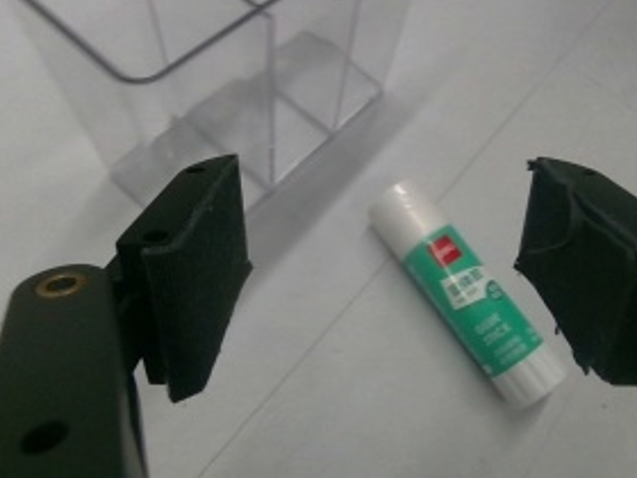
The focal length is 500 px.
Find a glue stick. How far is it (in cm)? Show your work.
Position in the image: (487, 324)
Edge pixels: (384, 192), (544, 394)
Size in pixels = sqrt((544 - 384)^2 + (394 - 192)^2) = 258 px
Physical size ≈ 9.6 cm
Depth = focal length * physical size / size in pixels = 500 * 9.6 / 258 = 18.6 cm
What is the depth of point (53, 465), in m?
0.05
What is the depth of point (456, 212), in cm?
22.7
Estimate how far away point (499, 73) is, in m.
0.27
